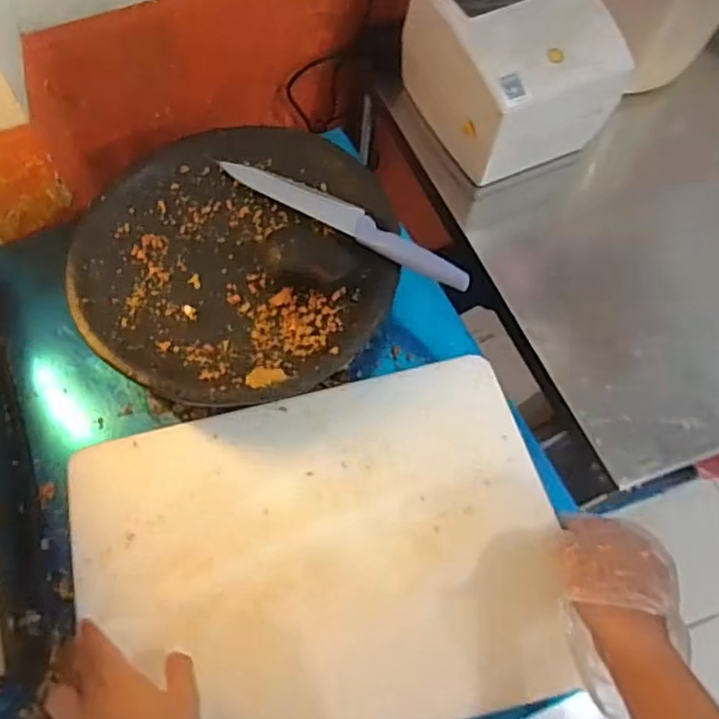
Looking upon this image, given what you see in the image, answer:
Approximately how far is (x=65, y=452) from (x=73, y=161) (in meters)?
0.43

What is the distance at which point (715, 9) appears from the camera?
79.1 cm

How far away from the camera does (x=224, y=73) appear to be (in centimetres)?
87.6

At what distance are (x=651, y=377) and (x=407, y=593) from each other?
1.00 m

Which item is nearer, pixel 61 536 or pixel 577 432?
pixel 61 536

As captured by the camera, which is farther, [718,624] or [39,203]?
[718,624]

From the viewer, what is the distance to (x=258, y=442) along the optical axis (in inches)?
26.46

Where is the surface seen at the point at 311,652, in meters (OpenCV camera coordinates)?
(-0.048, 0.254, 0.608)

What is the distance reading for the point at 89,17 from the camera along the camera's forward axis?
2.295 feet

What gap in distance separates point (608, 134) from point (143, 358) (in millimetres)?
766

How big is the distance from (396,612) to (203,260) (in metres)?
0.41

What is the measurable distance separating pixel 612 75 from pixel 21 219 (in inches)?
28.46

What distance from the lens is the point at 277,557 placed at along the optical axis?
0.63 meters

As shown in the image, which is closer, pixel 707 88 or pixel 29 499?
pixel 29 499

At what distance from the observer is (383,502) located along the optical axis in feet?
2.14

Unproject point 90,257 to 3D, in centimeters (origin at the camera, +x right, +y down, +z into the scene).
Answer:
(-30.3, -11.4, 67.9)

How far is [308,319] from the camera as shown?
2.218 feet

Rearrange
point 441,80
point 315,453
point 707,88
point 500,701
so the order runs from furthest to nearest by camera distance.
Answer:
point 707,88
point 441,80
point 315,453
point 500,701

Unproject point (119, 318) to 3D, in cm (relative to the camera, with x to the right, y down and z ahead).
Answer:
(-25.8, -4.4, 66.0)

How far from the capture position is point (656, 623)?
502 millimetres

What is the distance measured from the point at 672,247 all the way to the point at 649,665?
1.11 meters

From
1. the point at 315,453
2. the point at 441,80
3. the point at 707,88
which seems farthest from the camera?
the point at 707,88

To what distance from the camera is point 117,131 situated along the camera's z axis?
857 mm
